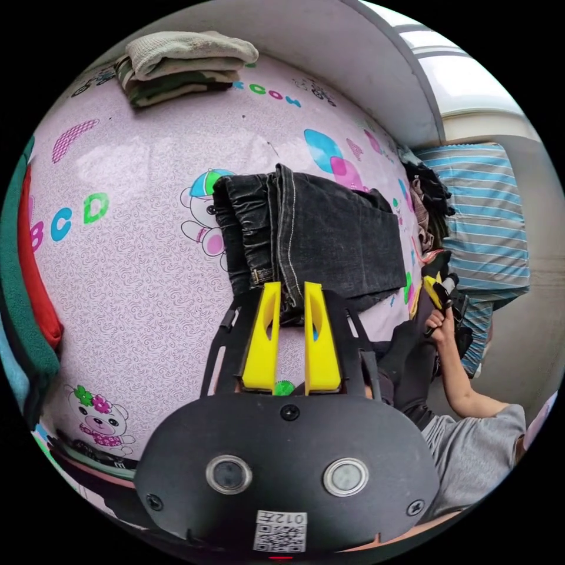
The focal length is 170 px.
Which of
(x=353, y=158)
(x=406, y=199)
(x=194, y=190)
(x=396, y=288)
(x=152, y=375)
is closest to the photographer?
(x=152, y=375)

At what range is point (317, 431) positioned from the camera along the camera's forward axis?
0.041m

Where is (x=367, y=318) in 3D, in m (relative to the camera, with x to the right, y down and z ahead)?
(0.209, 0.080, 0.386)

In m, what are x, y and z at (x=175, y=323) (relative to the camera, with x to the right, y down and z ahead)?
(-0.123, 0.041, 0.157)

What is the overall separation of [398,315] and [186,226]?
670 mm

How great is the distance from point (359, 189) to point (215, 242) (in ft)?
1.330

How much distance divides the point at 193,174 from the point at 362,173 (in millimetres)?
466

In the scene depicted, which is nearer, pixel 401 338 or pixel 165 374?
pixel 165 374

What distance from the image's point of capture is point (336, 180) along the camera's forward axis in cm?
32.5

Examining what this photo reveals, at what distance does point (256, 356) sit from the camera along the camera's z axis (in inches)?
2.82

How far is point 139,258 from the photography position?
0.135 m

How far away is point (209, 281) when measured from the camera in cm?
18.2

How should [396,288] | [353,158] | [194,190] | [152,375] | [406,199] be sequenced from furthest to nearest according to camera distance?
[406,199] > [396,288] > [353,158] > [194,190] > [152,375]

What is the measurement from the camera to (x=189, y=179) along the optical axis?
16.3 centimetres

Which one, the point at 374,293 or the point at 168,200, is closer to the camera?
the point at 168,200

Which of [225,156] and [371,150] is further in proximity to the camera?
[371,150]

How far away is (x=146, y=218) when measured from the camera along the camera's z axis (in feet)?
0.451

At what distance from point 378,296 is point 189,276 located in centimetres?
41.5

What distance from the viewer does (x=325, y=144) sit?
1.013 feet

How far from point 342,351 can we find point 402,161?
1.351 metres

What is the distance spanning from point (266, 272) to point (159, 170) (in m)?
0.196

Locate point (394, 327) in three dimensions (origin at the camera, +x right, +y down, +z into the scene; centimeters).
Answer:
(39.0, 14.4, 50.5)

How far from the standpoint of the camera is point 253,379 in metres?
0.063
